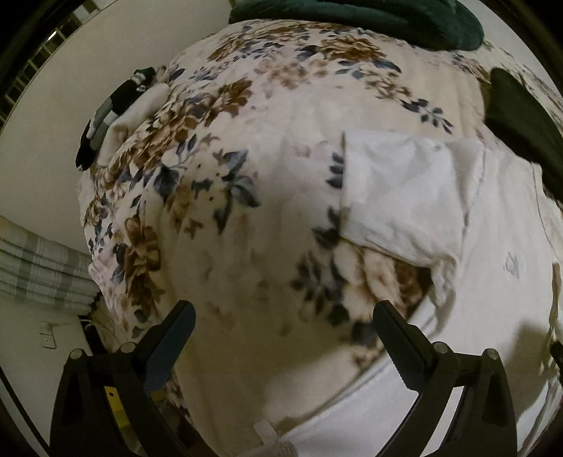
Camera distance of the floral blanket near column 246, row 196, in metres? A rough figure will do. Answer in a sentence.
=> The floral blanket near column 246, row 196 appears at a camera distance of 0.22 m.
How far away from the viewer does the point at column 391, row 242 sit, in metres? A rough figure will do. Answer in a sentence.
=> The point at column 391, row 242 has a depth from the camera of 0.17 m.
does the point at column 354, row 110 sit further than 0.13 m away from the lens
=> yes
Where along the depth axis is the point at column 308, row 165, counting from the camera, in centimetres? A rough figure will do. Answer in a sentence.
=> Relative to the camera, the point at column 308, row 165 sits at a depth of 22 cm.
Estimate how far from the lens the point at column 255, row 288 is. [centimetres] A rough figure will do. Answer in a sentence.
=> The distance from the camera to the point at column 255, row 288 is 19 cm.
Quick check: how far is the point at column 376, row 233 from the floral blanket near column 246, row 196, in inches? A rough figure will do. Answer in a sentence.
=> The vector from the point at column 376, row 233 to the floral blanket near column 246, row 196 has a length of 5 in.
